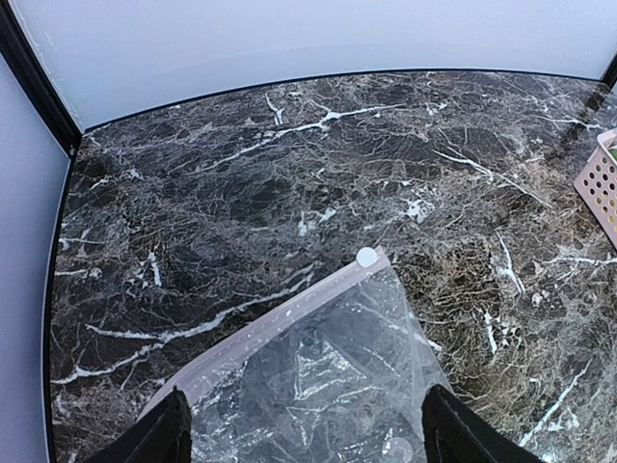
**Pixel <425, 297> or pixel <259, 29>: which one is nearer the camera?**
Pixel <425, 297>

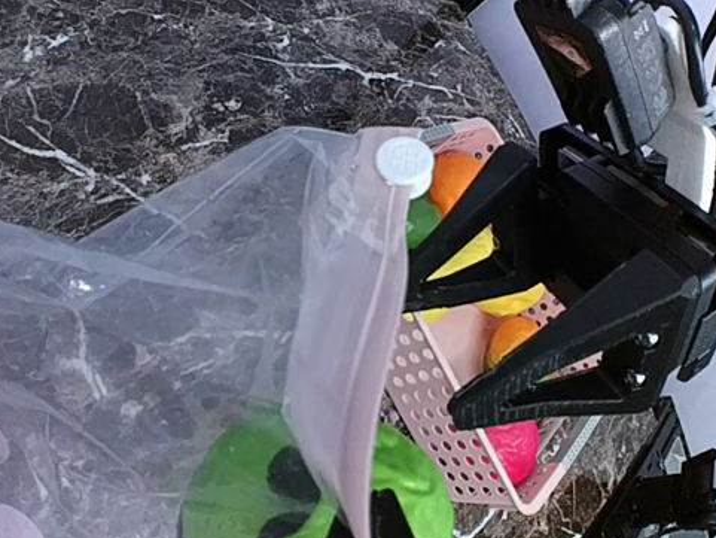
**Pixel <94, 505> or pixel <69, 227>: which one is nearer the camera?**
Pixel <94, 505>

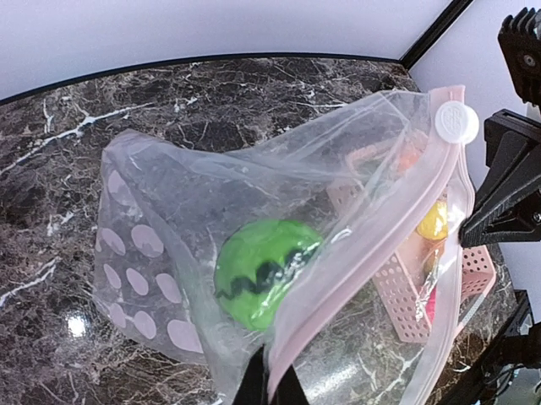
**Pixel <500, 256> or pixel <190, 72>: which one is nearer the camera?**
Pixel <190, 72>

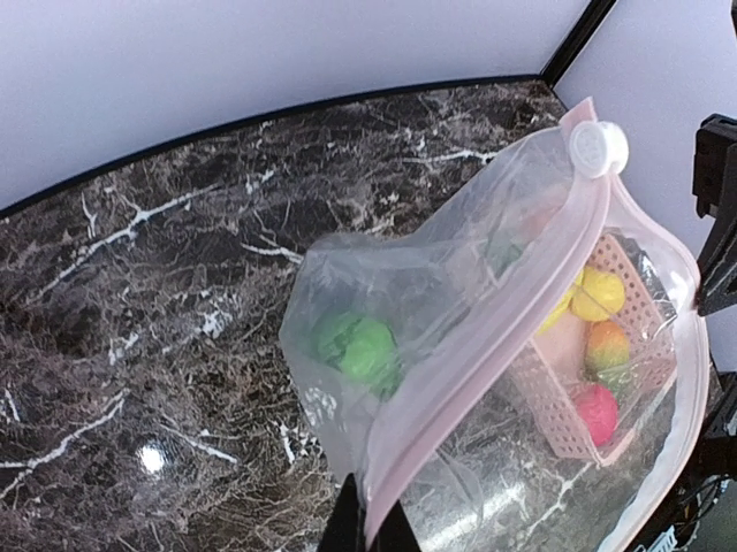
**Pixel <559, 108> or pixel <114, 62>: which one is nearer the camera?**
Pixel <114, 62>

